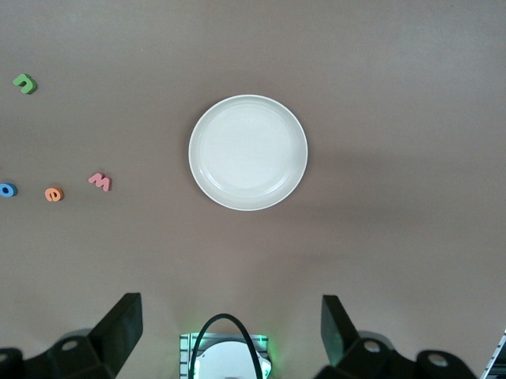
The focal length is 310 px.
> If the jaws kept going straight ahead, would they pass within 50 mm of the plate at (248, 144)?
no
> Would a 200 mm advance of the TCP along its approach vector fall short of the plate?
yes
